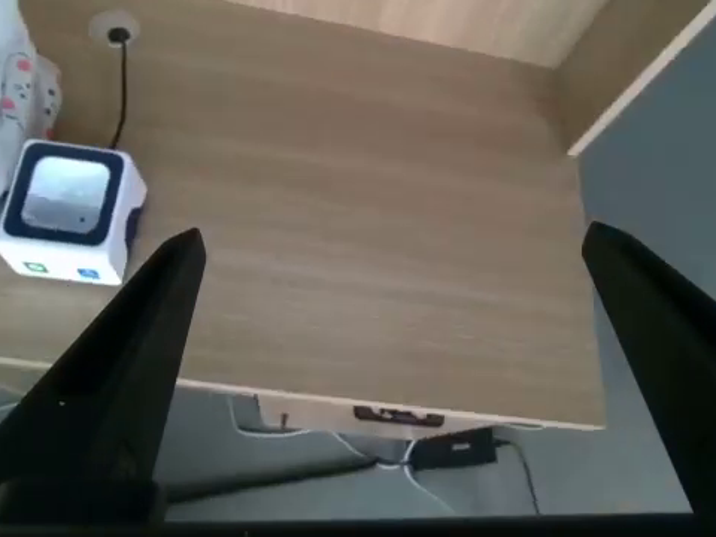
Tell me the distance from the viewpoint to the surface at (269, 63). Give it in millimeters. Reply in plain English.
The surface at (269, 63) sits about 589 millimetres away.

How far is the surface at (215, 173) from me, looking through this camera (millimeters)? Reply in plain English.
Its depth is about 527 millimetres.

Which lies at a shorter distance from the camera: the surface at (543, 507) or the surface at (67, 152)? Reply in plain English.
The surface at (67, 152) is closer to the camera.

